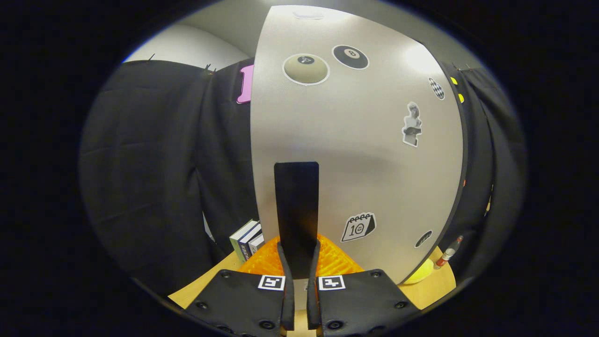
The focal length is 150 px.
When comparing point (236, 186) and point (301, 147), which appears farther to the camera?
point (236, 186)

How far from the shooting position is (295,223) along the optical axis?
0.12 metres

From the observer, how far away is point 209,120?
71.3 centimetres

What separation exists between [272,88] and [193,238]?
3.272 ft

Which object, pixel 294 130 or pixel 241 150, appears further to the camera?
pixel 241 150

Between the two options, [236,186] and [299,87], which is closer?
[299,87]

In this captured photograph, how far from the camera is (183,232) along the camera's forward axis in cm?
62.2

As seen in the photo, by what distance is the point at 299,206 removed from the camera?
0.408ft

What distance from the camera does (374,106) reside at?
0.474 ft

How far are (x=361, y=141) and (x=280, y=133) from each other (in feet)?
0.28

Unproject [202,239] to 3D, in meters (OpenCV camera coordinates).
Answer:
(-0.637, 0.470, 0.735)

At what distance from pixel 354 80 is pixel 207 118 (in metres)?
0.88

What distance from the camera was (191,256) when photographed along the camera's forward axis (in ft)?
2.03

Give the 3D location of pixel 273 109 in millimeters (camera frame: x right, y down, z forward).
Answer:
(-29, -71, 132)

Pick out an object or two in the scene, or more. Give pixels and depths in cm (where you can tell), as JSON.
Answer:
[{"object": "red cap", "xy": [460, 238]}, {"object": "flat black handle", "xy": [296, 201], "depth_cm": 12.3}, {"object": "wooden table", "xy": [435, 286]}]

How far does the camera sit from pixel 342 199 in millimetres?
163

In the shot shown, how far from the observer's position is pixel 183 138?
25.61 inches

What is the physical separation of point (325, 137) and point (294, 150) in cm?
3.4
